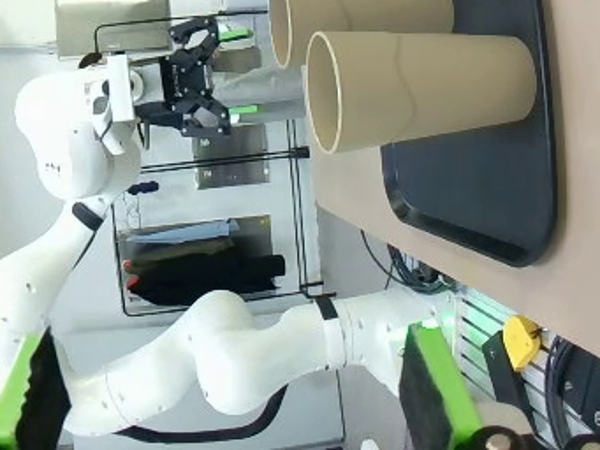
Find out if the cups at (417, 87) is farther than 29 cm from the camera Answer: yes
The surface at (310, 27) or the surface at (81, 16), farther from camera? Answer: It would be the surface at (81, 16).
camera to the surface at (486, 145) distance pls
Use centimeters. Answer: Somewhere near 54 cm.
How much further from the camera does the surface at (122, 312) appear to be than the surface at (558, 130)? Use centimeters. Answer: by 389 cm
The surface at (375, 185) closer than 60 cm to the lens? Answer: no
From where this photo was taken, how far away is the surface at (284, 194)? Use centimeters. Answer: The surface at (284, 194) sits about 440 cm away.
